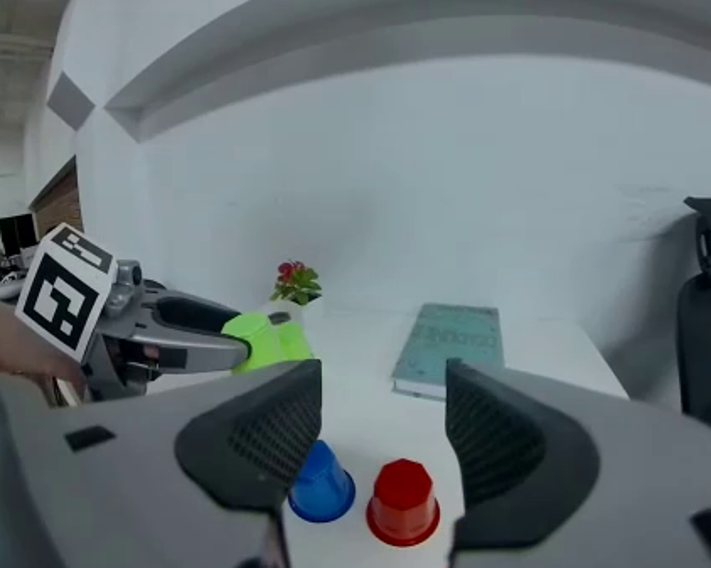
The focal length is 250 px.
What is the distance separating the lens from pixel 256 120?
0.570m

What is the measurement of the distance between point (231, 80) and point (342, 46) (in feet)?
1.160

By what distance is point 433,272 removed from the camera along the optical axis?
551 mm

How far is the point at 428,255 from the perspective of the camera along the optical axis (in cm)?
54.2

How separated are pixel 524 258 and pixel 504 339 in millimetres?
173

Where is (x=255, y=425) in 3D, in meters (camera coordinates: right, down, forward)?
(-0.032, 0.045, 0.076)

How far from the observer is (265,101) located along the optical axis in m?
0.542

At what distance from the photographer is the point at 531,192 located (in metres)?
0.412

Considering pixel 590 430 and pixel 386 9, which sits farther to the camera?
pixel 386 9

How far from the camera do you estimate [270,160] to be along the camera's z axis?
1.968ft

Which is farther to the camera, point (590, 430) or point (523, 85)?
point (523, 85)

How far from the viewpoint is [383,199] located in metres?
0.531

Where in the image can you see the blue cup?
(320, 486)

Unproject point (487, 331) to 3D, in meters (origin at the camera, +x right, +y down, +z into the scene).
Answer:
(0.246, 0.096, 0.449)

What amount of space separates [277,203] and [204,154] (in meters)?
0.327

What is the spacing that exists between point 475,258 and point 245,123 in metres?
0.683

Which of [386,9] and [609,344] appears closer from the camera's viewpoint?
[386,9]

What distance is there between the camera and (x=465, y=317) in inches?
19.79
